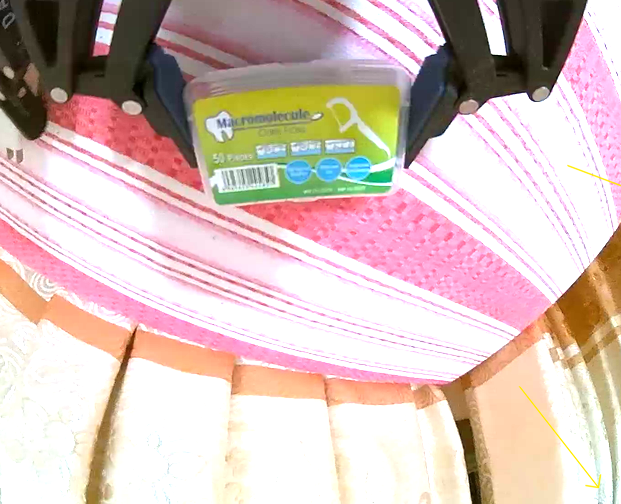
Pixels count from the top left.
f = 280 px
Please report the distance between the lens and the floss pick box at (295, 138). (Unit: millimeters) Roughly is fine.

Approx. 87 millimetres

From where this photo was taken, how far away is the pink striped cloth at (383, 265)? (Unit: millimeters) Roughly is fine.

Approx. 168 millimetres

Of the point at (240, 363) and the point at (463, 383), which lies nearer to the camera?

The point at (240, 363)

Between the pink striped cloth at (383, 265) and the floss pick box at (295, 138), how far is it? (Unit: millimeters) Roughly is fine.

Approx. 105 millimetres

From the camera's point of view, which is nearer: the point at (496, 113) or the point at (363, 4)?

The point at (363, 4)

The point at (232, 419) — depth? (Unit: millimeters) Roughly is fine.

Approx. 197 millimetres

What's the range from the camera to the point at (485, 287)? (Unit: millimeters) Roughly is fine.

Approx. 190 millimetres

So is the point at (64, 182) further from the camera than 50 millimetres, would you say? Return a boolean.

True

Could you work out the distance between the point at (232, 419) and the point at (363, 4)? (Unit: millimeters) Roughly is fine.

Approx. 280 millimetres

